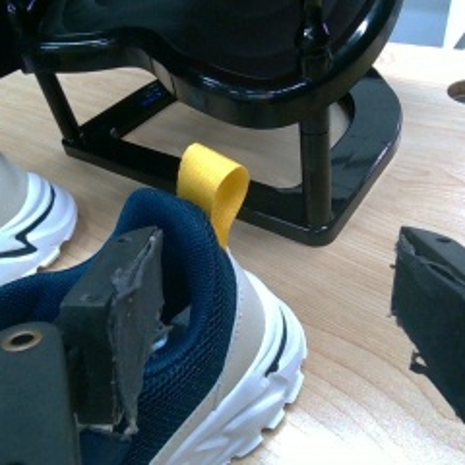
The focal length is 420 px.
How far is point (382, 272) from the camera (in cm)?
24.0
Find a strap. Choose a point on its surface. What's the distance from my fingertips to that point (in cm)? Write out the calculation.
Where the fingertips would meet: at (274, 256), depth ≈ 11.2 cm
Strap: at (212, 181), depth ≈ 14.2 cm
Ahead = object depth - fingertip depth = 14.2 - 11.2 = 3.0 cm
Right of the fingertips ≈ -1.9 cm
Down from the fingertips ≈ -2.4 cm
Distance = √(ahead² + right² + down²) = √(3.0² + (-1.9)² + (-2.4)²) = 4.3 cm
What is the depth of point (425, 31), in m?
1.539
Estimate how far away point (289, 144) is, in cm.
34.6
